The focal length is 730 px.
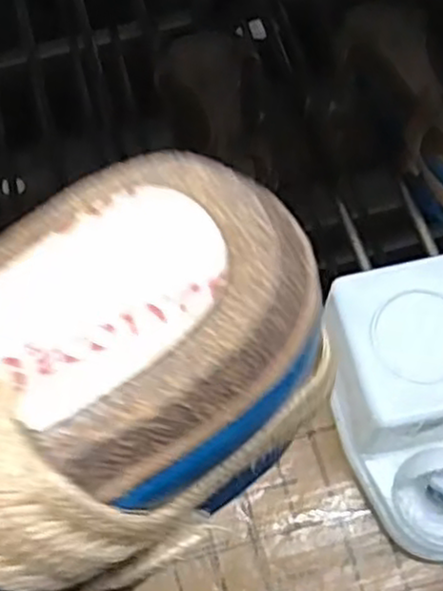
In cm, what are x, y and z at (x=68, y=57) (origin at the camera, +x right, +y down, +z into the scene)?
(-23.9, -36.6, 113.8)

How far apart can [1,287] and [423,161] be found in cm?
59.2

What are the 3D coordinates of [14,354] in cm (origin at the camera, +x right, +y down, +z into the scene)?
(-3.7, 1.0, 12.7)

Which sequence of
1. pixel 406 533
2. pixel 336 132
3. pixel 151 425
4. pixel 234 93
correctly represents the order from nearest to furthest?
pixel 151 425 → pixel 406 533 → pixel 234 93 → pixel 336 132

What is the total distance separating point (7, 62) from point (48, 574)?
112.5 centimetres

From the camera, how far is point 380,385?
1.534 feet

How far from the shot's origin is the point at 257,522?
1.739 feet

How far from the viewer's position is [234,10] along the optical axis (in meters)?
1.575

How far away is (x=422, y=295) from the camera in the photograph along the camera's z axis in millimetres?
496

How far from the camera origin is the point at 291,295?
12.5 centimetres

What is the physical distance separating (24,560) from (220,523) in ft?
1.426

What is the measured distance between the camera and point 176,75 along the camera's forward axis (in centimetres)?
71.8

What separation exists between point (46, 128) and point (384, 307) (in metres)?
0.805

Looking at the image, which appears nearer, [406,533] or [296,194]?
[406,533]

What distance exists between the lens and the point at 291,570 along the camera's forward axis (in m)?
0.518

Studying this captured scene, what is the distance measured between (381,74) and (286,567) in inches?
17.74

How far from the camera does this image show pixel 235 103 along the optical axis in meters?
0.682

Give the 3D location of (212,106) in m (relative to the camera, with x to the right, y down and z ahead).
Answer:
(-0.009, -0.174, 0.683)

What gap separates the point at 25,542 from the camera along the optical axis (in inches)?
4.47

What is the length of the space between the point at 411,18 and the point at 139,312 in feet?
2.227

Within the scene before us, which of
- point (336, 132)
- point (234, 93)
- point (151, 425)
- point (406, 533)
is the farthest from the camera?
point (336, 132)

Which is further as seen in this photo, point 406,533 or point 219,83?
point 219,83
